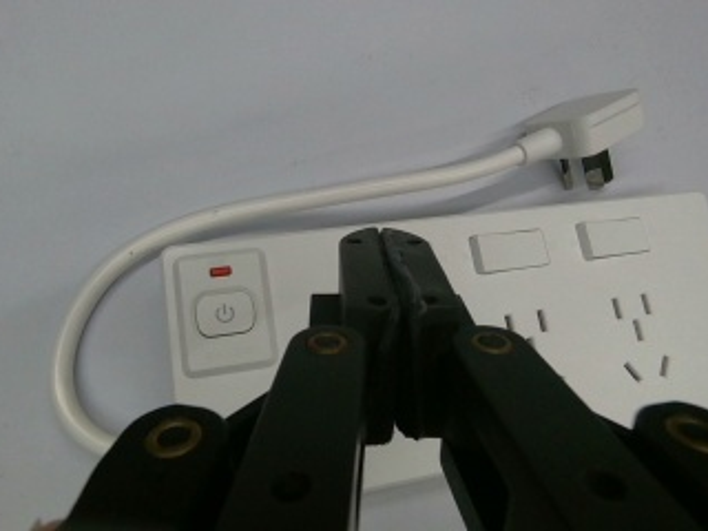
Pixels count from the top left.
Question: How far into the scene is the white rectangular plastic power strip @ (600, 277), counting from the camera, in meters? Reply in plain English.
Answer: Measured from the camera, the white rectangular plastic power strip @ (600, 277) is 0.177 m away.

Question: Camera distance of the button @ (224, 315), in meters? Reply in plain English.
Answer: The button @ (224, 315) is at a depth of 0.151 m.

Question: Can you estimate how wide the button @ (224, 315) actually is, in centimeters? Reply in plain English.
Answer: The real width of the button @ (224, 315) is roughly 1.8 cm.

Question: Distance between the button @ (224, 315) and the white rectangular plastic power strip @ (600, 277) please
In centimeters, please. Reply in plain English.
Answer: As the crow flies, the button @ (224, 315) to the white rectangular plastic power strip @ (600, 277) is 13.5 cm.

